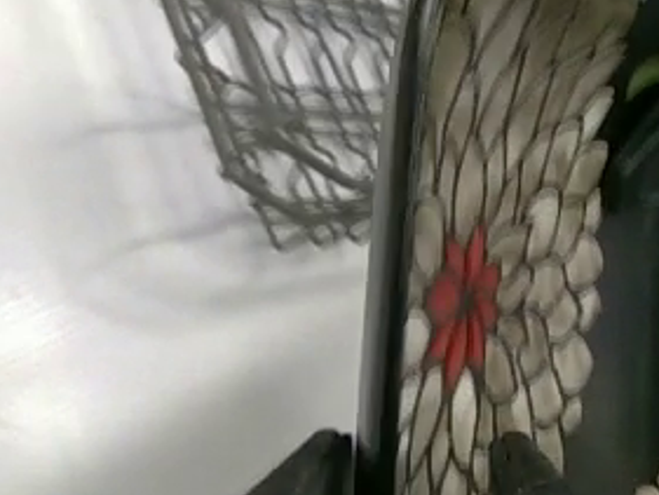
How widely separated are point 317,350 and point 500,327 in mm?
309

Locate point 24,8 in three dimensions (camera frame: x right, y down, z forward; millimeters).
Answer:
(-138, -109, 453)

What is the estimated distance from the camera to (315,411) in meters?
0.461

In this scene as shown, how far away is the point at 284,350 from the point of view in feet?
1.527

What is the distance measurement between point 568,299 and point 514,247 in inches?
1.28

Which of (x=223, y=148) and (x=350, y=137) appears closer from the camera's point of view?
(x=223, y=148)

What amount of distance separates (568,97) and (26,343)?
269mm

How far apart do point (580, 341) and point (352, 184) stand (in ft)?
1.134

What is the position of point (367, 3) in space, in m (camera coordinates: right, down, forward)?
(0.027, -0.162, 0.630)

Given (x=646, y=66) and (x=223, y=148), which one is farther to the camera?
(x=223, y=148)

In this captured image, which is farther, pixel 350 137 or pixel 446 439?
pixel 350 137

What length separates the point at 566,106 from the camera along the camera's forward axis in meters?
0.187

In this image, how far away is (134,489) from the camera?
38.5cm

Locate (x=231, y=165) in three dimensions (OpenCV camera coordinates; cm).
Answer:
(-4.9, -4.2, 49.2)

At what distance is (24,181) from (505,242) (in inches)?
11.47

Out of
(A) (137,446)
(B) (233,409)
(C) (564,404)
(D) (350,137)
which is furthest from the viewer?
(D) (350,137)

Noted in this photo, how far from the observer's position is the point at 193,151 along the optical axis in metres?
0.482

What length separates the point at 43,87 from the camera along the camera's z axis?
0.442 m

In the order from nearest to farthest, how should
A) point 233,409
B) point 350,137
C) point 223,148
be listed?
point 233,409, point 223,148, point 350,137

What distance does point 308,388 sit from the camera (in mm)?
465

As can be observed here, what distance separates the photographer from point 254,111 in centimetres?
51.8

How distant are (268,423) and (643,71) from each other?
0.905ft

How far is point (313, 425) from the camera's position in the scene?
457 millimetres
